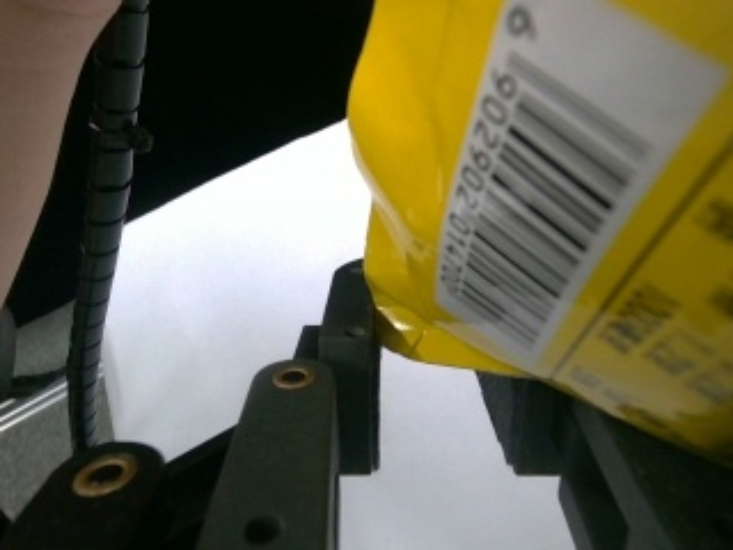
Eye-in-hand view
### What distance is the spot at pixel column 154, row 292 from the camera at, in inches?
Its depth is about 12.6 in.

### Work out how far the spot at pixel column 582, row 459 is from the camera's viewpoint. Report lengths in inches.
2.8 in from the camera.

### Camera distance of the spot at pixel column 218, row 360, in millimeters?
Approximately 273 mm.

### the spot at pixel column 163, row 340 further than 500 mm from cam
no

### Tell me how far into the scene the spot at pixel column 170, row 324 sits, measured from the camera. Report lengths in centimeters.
I'd estimate 29.9 cm.

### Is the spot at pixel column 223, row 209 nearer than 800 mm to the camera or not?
yes

